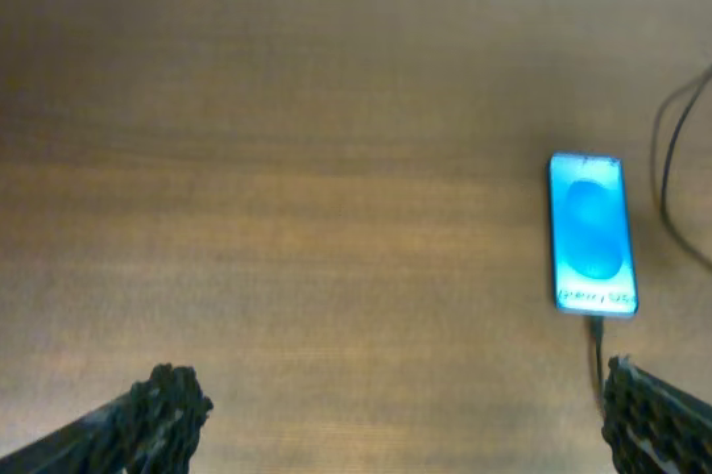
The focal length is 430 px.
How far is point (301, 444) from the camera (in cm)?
32.4
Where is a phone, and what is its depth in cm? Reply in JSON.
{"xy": [595, 282], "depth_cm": 38.1}
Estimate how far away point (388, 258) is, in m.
0.383
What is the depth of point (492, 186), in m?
0.418
